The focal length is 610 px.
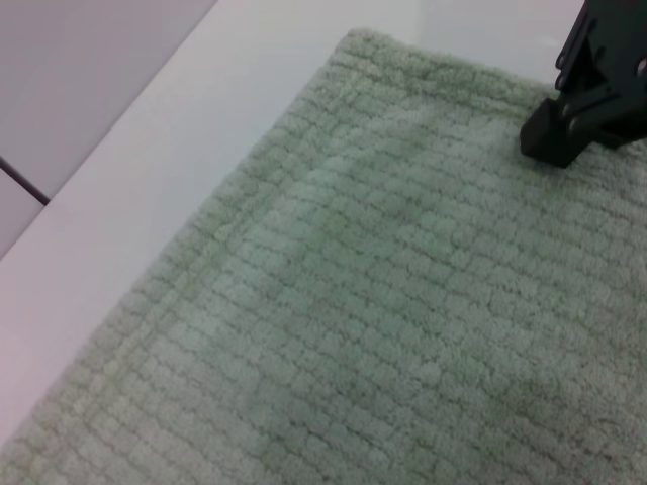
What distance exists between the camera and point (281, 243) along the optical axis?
0.875ft

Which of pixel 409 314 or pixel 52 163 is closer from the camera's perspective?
pixel 409 314

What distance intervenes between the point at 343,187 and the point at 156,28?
15.4 cm

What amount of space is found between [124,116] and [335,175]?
0.14 metres

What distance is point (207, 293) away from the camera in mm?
265

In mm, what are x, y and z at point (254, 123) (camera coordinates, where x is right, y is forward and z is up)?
(-31, 312, 62)

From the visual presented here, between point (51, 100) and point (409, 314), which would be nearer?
point (409, 314)

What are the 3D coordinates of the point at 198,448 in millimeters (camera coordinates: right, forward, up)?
(-44, 230, -76)

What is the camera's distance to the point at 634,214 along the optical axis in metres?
0.23

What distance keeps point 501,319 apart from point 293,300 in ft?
0.27

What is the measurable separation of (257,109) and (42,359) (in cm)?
15.7

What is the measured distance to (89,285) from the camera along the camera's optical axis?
0.29 m

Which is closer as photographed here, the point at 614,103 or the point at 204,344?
the point at 614,103

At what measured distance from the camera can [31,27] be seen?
282 mm

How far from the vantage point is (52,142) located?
318mm

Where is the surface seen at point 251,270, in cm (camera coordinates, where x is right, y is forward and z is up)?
(-2.8, 26.5, -1.1)

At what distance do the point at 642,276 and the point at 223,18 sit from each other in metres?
0.26

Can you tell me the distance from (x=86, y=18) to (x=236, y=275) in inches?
5.93

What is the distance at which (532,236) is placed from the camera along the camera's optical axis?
0.23m

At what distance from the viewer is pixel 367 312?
0.24 meters

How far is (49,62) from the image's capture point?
11.70 inches
